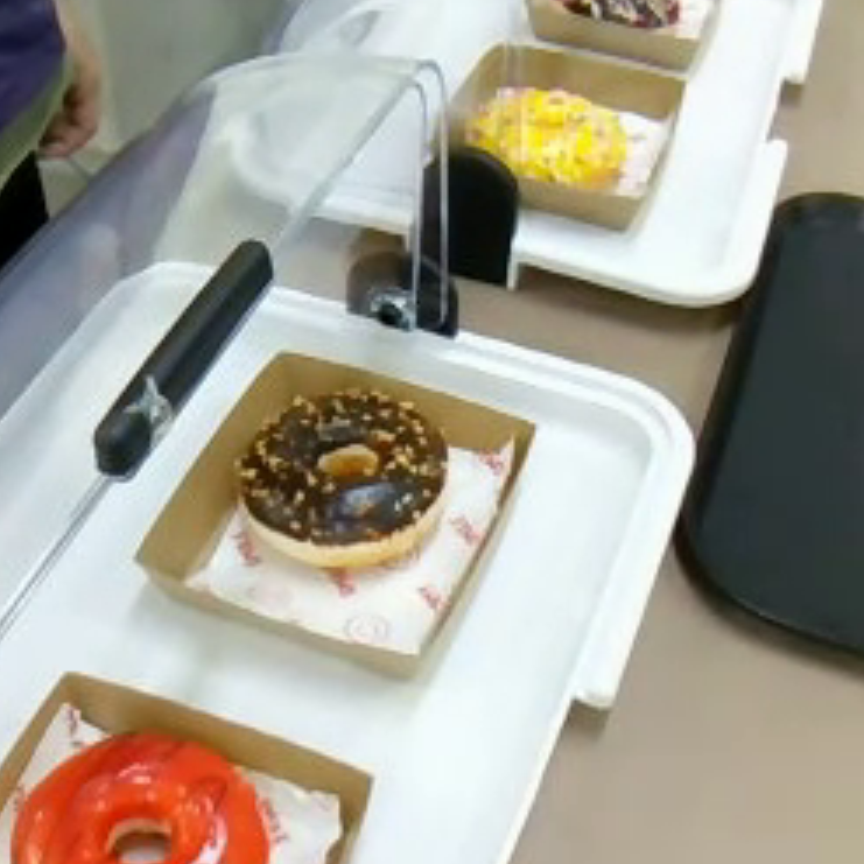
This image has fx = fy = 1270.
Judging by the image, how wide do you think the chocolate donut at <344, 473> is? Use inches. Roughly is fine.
Probably around 4 in.
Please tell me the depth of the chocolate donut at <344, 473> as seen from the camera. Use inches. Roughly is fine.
Estimated at 22 in.
